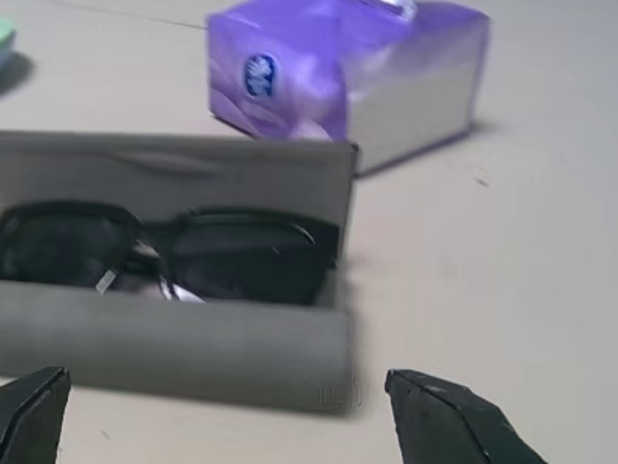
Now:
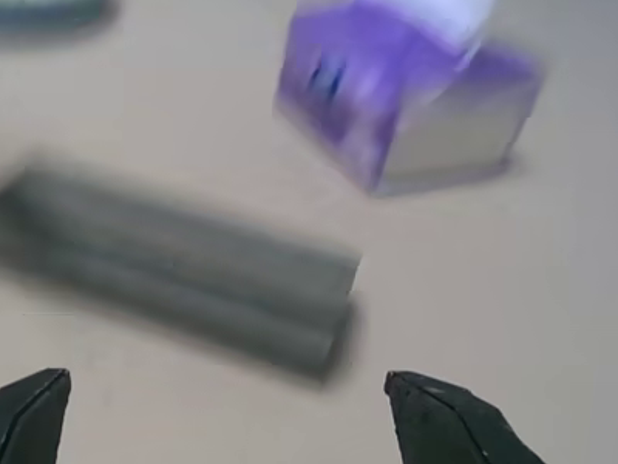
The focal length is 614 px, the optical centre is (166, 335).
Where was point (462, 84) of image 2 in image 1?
[409, 41]
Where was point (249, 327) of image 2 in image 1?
[238, 360]
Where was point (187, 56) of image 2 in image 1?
[108, 86]
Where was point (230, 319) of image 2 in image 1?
[214, 356]
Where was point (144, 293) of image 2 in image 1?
[104, 347]
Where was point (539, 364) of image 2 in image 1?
[589, 327]
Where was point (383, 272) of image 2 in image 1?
[377, 263]
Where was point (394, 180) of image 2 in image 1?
[360, 161]
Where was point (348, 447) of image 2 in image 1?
out of view
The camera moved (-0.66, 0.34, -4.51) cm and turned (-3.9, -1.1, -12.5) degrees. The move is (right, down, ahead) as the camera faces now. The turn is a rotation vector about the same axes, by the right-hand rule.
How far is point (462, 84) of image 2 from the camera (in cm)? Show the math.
In image 1: (409, 41)
Lens distortion: small
Without the rotation = (409, 41) rotated by (3.9, 1.1, 12.5) degrees = (496, 50)
Shift in x = 496 - 462 = 34 px
Pixels from centre = 496 - 166 = 330 px
Depth = (focal length · move right - pixels from centre · move ahead) / shift = (614 · (-0.66) - 330 · (-4.51)) / 34 = (-405.24 - (-1488.3)) / 34 = 1083.06 / 34 = 31.9 cm
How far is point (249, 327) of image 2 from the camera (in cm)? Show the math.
In image 1: (238, 360)
Lens distortion: small
Without the rotation = (238, 360) rotated by (3.9, 1.1, 12.5) degrees = (247, 335)
Shift in y = 335 - 327 = 8 px, too small to triangulate
Depth ≈ 23.5 cm
